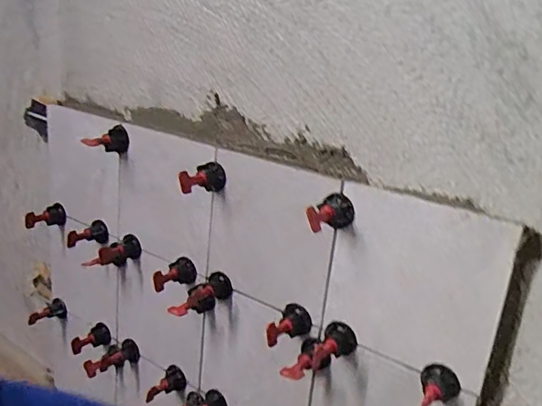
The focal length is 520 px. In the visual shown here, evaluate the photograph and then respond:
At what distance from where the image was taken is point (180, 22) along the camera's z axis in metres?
0.56

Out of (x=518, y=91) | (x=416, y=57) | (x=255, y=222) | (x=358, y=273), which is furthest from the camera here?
(x=255, y=222)

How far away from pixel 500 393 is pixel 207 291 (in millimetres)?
302

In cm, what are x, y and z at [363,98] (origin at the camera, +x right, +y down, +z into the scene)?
(8.1, -9.2, 45.6)

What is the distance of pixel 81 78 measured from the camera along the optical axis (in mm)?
706

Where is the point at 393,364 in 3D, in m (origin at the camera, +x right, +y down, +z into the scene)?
(0.109, 0.144, 0.464)

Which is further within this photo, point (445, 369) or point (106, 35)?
point (106, 35)

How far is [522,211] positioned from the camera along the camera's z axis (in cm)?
39.8

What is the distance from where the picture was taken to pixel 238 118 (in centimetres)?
54.4

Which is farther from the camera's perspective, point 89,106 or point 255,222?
point 89,106

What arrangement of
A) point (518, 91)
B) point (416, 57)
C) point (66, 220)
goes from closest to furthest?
point (518, 91) < point (416, 57) < point (66, 220)

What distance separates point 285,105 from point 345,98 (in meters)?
0.07

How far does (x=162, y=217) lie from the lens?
2.026ft

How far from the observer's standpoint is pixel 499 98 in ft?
1.28

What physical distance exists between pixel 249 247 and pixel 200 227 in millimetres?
76

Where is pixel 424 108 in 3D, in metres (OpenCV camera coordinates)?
(0.125, -0.077, 0.424)

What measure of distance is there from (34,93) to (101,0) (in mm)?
208

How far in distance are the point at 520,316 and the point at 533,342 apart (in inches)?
0.88

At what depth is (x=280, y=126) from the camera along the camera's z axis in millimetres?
515

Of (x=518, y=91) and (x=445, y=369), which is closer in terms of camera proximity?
(x=518, y=91)

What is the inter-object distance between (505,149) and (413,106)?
7.9 cm

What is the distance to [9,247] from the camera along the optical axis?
0.88 metres

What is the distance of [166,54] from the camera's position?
581mm
